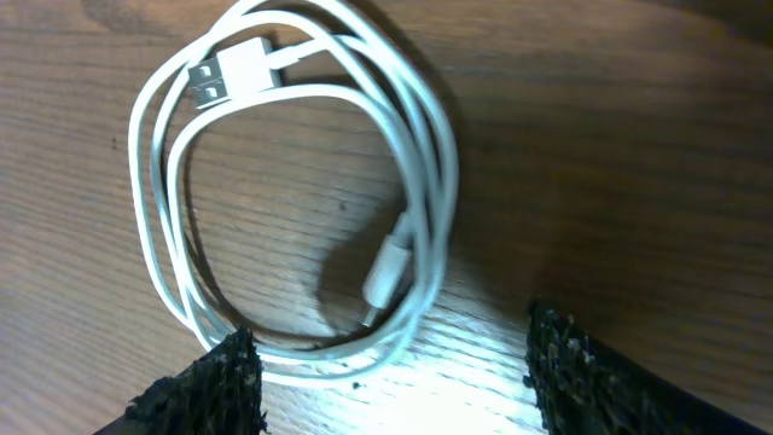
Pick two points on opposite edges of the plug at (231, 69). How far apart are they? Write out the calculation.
Physical span ≈ 1.3 cm
Edge pixels: (225, 49), (239, 94)
Apparent span = √((239 - 225)² + (94 - 49)²) = 47 px
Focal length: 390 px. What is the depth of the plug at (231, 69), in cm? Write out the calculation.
Distance from the camera = focal length · physical span / apparent span = 390 · 1.3 / 47 = 10.8 cm
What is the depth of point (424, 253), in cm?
10.1
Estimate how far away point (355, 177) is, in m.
0.105
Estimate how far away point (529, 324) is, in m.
0.096
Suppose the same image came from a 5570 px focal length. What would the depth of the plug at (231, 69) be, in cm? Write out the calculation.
Distance from the camera = focal length · physical span / apparent span = 5570 · 1.3 / 47 = 154.1 cm
